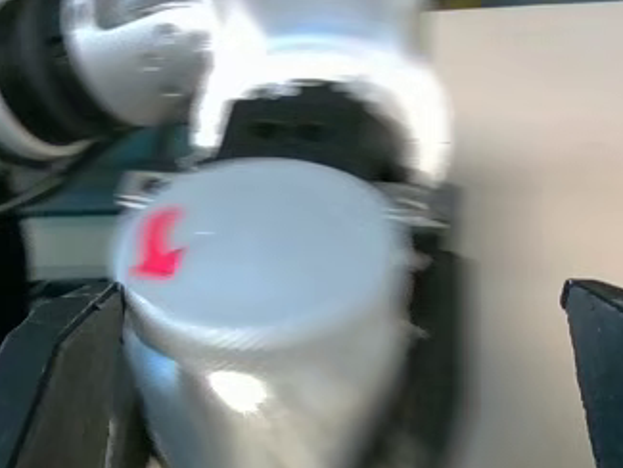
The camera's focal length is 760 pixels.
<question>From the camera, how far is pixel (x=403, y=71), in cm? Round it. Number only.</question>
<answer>21</answer>
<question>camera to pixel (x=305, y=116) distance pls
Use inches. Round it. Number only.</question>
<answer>8</answer>
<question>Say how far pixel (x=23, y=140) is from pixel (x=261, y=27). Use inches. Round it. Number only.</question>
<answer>6</answer>
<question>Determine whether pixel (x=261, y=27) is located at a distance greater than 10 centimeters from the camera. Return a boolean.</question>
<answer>true</answer>
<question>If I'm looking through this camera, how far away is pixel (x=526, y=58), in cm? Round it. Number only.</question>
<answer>59</answer>
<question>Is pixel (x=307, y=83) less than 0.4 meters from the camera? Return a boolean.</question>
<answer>true</answer>
